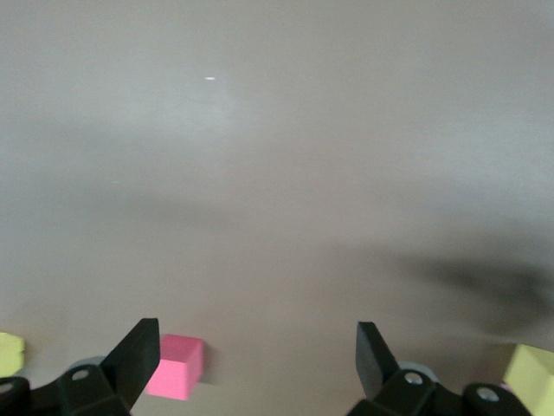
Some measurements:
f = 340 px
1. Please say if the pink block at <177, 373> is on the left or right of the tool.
Left
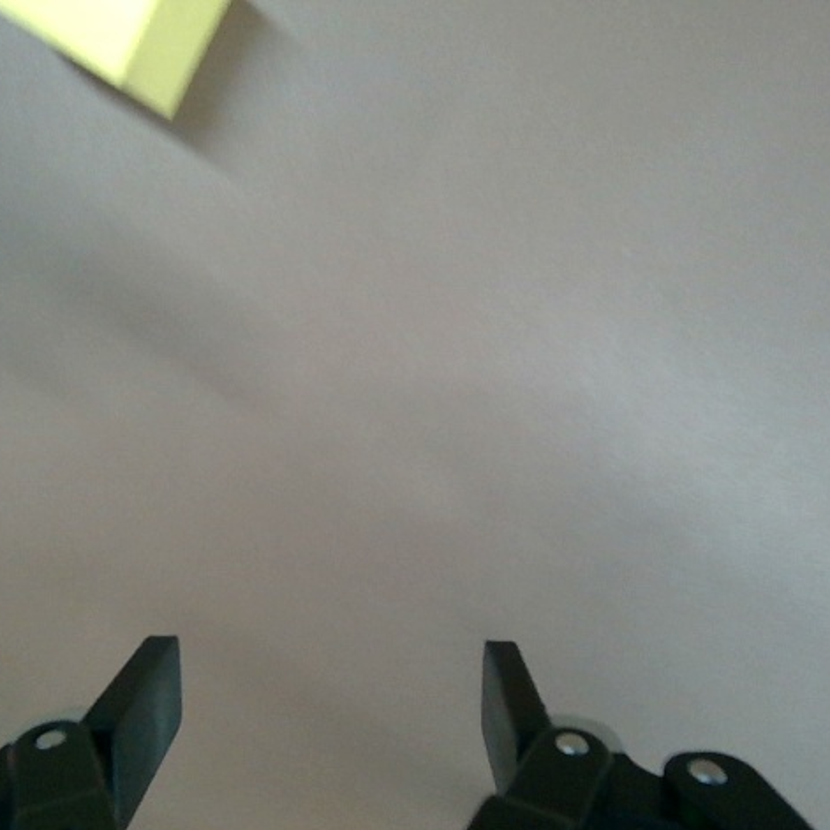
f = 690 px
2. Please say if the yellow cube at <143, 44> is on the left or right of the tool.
Left
